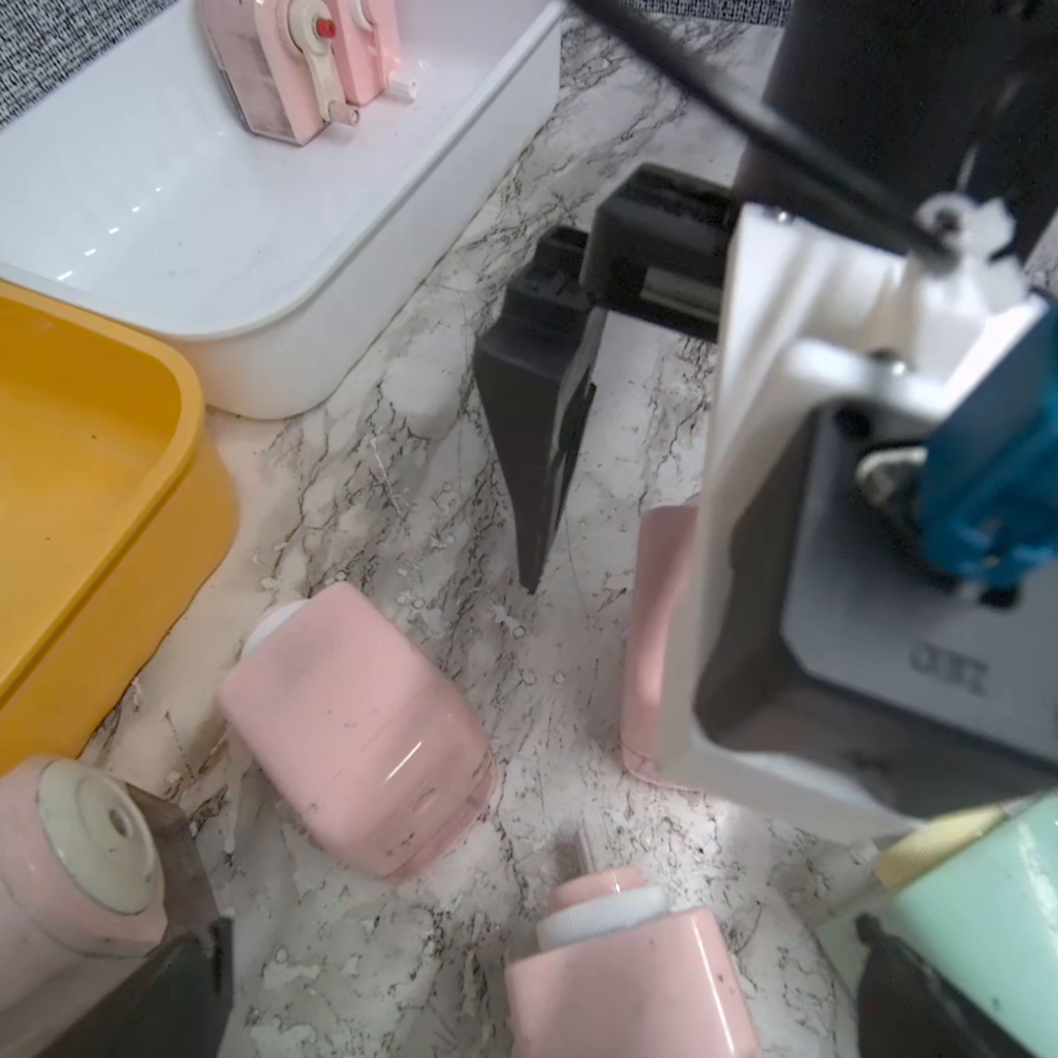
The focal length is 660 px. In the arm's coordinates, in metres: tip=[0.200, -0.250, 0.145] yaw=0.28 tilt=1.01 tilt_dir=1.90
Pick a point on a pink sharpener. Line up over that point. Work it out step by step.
Pink sharpener: pixel (642, 1034)
Where the gripper would land: (544, 981)
Gap right in the picture ~ 0.021 m
Gap up in the picture ~ -0.010 m
Picture right, in the arm's axes = (cos(yaw), sin(yaw)) = (cos(0.28), sin(0.28)) = (0.961, 0.276)
Picture up, in the arm's axes = (-sin(yaw), cos(yaw)) = (-0.276, 0.961)
Move = gap right * picture right + gap up * picture up = 0.021 * (0.961, 0.276) + (-0.010) * (-0.276, 0.961) = (0.023, -0.004) m
New position = tip + move = (0.200, -0.250) + (0.023, -0.004) = (0.223, -0.254) m
Distance to move = sqrt(0.023**2 + (-0.004)**2) = 0.023 m
Lined up before moving (within 0.02 m)? 0.023 >= 0.02, so no
